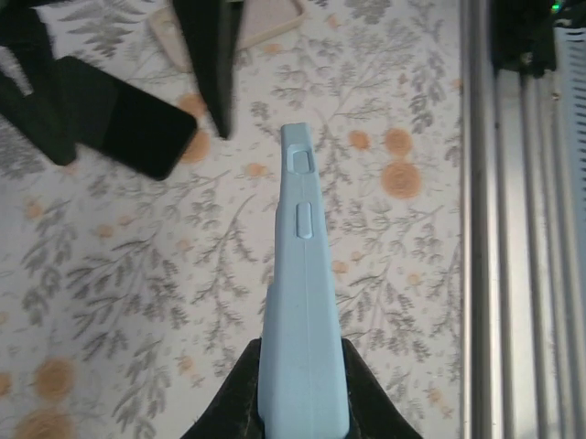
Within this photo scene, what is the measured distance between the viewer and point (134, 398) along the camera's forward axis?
300 millimetres

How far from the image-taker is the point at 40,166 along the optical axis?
34.6 cm

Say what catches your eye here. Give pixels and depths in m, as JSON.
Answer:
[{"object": "blue case", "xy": [304, 275], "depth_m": 0.079}, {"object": "tabletop", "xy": [178, 302], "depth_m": 0.325}]

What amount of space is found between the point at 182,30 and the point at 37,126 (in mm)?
95

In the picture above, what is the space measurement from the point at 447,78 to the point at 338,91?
123mm

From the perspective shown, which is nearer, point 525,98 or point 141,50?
point 141,50

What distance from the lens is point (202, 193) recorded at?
13.96 inches

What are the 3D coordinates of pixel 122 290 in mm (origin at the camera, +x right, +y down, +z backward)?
(-140, 58, -323)

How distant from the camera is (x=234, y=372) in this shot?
2.89 inches

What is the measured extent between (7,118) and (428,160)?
0.338m

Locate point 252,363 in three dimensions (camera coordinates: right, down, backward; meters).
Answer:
(-0.008, 0.028, -0.077)

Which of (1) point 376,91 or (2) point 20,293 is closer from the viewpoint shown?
(2) point 20,293

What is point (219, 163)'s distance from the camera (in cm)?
36.5

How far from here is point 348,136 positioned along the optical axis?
1.272 feet

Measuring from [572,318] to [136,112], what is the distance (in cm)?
43.7

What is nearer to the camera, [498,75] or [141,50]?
[141,50]

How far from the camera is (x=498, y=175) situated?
0.390 m

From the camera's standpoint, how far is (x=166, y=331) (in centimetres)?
31.7
